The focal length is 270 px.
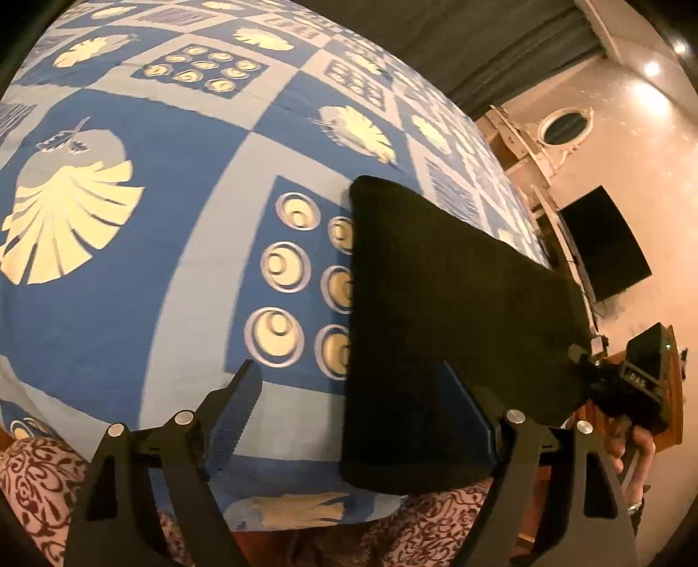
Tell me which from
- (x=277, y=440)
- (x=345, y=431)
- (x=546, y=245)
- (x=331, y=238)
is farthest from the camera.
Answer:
(x=546, y=245)

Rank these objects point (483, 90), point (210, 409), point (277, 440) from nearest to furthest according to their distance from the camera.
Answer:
point (210, 409)
point (277, 440)
point (483, 90)

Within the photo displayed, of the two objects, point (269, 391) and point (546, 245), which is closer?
point (269, 391)

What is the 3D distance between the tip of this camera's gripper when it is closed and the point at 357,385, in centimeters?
3.3

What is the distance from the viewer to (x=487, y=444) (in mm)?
64

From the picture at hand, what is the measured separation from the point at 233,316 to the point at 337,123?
28.2cm

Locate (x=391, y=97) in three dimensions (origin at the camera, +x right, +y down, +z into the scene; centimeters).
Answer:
(9.8, -45.9, 50.4)

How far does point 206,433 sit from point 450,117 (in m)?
1.163

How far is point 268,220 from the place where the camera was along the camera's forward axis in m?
0.177

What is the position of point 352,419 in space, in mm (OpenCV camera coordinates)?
(1, 75, 147)

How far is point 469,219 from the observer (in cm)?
41.8

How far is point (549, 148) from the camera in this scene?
1740 mm

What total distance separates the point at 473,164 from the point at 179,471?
828 millimetres

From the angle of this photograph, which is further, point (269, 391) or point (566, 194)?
point (566, 194)

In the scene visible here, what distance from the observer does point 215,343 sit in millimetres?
126

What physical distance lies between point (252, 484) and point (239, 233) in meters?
0.149

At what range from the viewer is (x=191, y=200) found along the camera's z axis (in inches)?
5.76

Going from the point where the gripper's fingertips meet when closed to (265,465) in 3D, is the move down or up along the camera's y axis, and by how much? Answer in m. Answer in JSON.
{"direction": "down", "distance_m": 0.055}

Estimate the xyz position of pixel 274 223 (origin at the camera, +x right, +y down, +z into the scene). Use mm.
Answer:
(-53, -48, 179)

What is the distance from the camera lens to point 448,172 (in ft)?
1.528

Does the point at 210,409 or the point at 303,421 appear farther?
the point at 303,421

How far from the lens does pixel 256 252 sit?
0.162 meters

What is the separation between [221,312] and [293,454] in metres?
0.087

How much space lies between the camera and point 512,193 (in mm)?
914

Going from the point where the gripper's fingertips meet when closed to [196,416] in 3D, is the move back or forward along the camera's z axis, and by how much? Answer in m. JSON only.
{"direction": "back", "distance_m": 0.063}

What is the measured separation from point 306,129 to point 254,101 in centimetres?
7.0

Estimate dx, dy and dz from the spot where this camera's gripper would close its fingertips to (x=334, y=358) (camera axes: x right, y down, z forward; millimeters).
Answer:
(-9, 7, 35)
